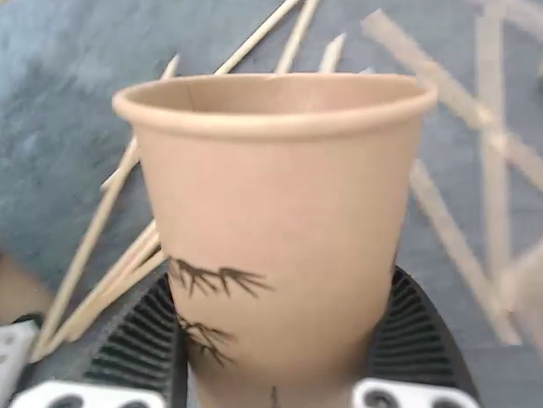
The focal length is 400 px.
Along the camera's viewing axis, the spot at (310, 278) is 0.08 m out.
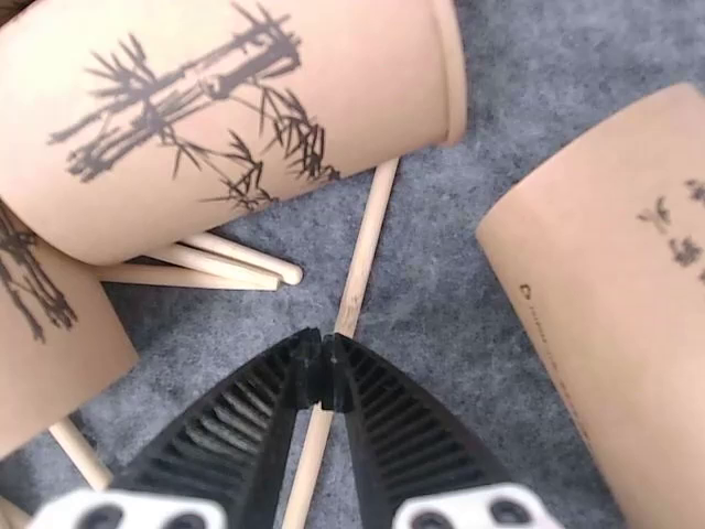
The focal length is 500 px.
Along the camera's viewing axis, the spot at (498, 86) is 0.14 m out.
